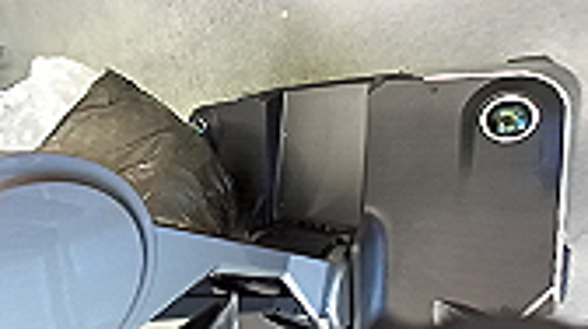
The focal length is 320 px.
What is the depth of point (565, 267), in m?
0.365
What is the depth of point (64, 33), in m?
1.466
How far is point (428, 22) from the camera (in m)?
0.626
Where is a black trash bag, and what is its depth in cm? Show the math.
Pixel: (120, 131)
Edges: (74, 108), (236, 211)
Size in the image = sqrt((236 - 74)**2 + (211 - 108)**2) = 192 px
Physical size ~ 26.8 cm
Depth = focal length * physical size / size in the image = 320 * 26.8 / 192 = 44.7 cm
